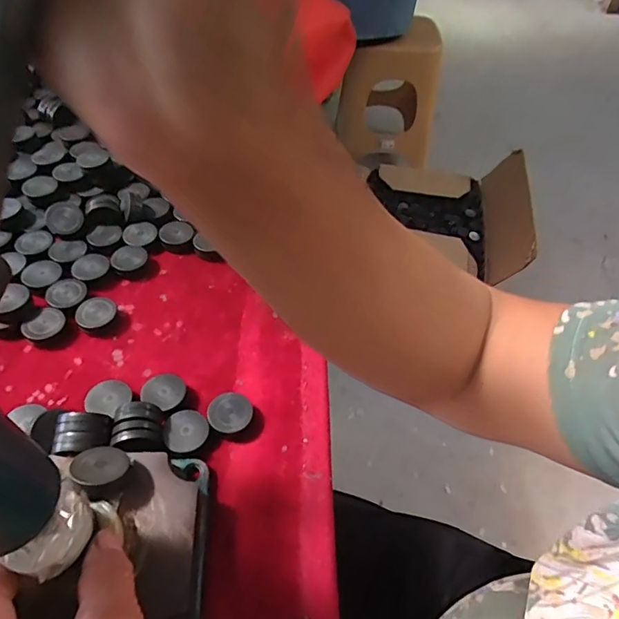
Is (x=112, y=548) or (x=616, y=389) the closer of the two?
(x=616, y=389)

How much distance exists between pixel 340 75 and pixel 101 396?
0.592 metres

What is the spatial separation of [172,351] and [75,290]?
106mm

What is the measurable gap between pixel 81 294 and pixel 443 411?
319 mm

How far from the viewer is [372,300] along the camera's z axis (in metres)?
0.213

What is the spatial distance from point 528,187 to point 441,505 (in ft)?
3.055

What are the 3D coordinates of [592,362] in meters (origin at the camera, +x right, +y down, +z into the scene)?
(0.141, 0.026, 0.235)

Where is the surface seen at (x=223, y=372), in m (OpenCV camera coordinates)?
(-0.071, 0.052, 0.387)

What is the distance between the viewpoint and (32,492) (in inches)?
7.55

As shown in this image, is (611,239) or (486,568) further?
(611,239)

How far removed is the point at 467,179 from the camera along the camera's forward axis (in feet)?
4.480

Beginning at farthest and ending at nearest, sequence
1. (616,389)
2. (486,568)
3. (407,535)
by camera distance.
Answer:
(407,535) > (486,568) > (616,389)

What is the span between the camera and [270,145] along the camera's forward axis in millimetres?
138

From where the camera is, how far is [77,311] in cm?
39.8

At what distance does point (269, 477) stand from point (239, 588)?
0.232 ft

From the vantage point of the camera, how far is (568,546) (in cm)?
25.5

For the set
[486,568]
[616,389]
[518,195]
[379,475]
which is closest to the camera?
[616,389]

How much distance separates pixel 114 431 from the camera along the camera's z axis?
0.318m

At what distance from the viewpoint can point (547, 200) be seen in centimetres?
144.8

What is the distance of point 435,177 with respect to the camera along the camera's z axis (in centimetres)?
133.8

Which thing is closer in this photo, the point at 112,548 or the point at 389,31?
the point at 112,548

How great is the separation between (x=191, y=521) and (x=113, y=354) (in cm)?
16.8

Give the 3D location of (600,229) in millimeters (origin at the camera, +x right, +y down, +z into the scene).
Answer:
(929, -255, 1503)
